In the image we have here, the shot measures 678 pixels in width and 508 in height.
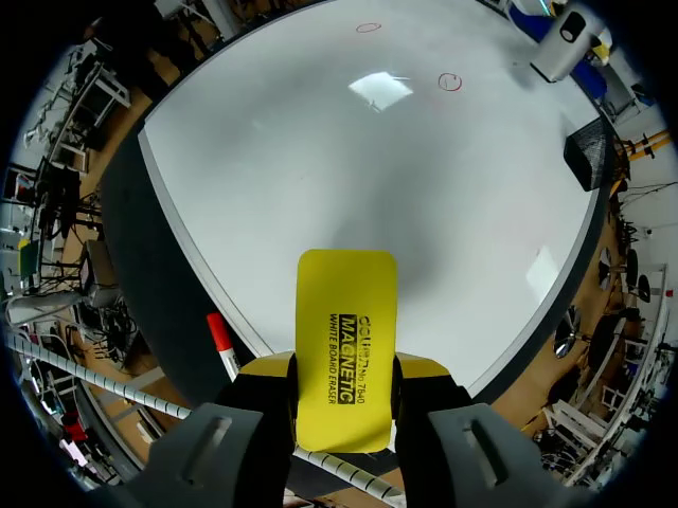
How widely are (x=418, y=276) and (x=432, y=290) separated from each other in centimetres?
1.7

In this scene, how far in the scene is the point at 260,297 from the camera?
0.600 ft

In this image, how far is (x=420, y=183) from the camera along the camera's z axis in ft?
0.59

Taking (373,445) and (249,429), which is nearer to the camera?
(249,429)

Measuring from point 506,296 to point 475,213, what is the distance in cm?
8.8

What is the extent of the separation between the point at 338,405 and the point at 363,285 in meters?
0.06

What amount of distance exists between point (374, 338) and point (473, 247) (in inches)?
5.51

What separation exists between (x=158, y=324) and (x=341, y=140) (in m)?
0.29

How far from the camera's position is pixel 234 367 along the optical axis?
17.9cm

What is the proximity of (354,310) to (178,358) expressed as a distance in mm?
241

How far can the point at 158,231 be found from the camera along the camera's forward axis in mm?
193

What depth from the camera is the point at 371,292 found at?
98mm

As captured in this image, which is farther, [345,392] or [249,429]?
[345,392]

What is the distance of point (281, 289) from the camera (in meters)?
0.18

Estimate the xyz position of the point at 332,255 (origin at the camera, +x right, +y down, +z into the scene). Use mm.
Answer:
(-6, -2, 101)

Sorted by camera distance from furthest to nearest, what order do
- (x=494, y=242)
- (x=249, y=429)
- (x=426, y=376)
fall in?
(x=494, y=242) → (x=426, y=376) → (x=249, y=429)

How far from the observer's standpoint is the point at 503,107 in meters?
0.18

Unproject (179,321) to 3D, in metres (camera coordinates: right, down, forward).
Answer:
(-0.182, 0.069, 0.190)

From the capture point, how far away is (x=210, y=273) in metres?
0.19

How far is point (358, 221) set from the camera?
0.596 ft

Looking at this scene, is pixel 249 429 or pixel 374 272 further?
pixel 374 272

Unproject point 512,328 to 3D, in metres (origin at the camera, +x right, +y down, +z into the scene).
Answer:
(0.171, 0.071, 0.173)

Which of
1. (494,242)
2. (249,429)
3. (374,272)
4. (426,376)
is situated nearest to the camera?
(249,429)
